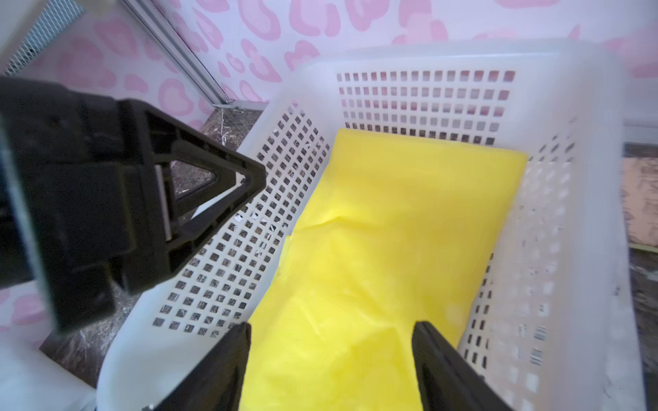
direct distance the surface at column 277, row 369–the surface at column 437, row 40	0.337 m
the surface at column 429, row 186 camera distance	0.206 m
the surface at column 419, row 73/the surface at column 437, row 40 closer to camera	the surface at column 419, row 73
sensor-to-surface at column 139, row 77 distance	0.445 m
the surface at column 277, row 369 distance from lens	0.178 m
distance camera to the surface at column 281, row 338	0.188 m
